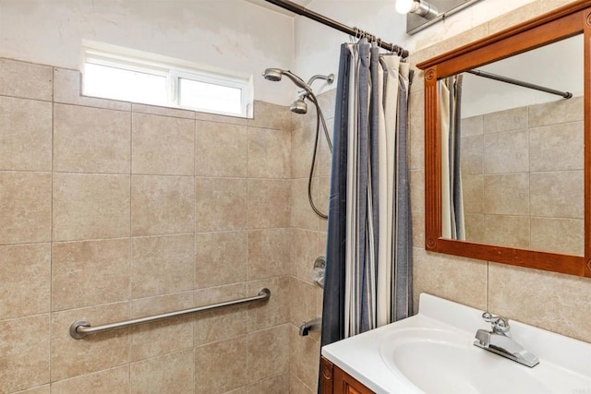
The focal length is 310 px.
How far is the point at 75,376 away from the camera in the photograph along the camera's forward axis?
1375mm

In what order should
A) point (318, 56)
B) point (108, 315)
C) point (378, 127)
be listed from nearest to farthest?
point (378, 127) < point (108, 315) < point (318, 56)

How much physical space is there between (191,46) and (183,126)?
0.44 metres

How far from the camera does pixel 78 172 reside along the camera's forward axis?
1380 millimetres

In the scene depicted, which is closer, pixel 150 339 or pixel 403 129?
pixel 403 129

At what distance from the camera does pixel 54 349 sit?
52.6 inches

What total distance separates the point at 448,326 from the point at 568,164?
2.07 feet

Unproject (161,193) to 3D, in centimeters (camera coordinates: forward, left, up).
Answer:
(156, 68, 2)

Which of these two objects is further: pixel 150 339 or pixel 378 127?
pixel 150 339

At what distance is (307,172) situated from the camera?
5.96ft

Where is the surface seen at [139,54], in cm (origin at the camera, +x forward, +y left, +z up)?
(155, 79, 72)

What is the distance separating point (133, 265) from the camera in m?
1.49

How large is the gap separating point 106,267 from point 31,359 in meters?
0.45

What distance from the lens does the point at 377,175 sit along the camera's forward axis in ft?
3.81

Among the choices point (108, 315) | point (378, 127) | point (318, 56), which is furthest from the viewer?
point (318, 56)

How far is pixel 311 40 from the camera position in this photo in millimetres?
1812

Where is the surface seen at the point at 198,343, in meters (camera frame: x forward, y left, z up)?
(1.66, 0.53, -0.79)

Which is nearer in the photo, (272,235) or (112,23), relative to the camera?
(112,23)

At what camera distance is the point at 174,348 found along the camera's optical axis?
159 centimetres

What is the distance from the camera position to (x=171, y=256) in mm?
1583

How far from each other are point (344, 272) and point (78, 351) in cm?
125

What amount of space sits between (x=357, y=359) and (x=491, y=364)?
39 cm

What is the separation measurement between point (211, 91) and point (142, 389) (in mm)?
1625
